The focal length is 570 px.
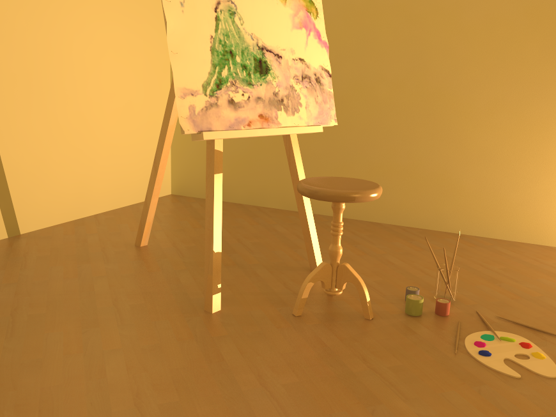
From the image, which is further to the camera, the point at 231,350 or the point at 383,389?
the point at 231,350

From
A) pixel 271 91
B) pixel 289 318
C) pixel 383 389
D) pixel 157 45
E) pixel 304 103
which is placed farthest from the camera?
pixel 157 45

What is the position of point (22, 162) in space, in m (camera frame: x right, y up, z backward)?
(-1.49, 0.27, -3.34)

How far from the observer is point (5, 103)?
319cm

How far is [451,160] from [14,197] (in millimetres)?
2716

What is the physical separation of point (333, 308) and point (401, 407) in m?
0.77

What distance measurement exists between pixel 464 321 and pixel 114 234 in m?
2.13

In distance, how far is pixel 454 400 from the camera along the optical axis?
1.74 metres

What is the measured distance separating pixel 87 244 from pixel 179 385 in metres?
1.69

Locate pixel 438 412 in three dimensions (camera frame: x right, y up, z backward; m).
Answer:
(0.48, -0.61, -1.68)

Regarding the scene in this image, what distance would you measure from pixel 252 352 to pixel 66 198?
2179 millimetres

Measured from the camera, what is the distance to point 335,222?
2333 mm

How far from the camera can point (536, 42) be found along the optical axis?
11.1 ft

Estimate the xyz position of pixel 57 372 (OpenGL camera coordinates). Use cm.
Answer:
(-71, -53, -184)

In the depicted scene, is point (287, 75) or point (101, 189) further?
point (101, 189)

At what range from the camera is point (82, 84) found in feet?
12.1

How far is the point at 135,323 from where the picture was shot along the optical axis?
7.30 feet

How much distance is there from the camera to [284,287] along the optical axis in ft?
8.78

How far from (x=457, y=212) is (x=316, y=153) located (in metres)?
1.08

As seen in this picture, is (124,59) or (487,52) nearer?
(487,52)

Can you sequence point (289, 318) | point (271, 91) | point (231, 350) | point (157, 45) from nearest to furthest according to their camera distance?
point (231, 350)
point (289, 318)
point (271, 91)
point (157, 45)

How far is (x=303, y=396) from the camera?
1742mm

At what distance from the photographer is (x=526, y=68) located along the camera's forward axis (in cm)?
344
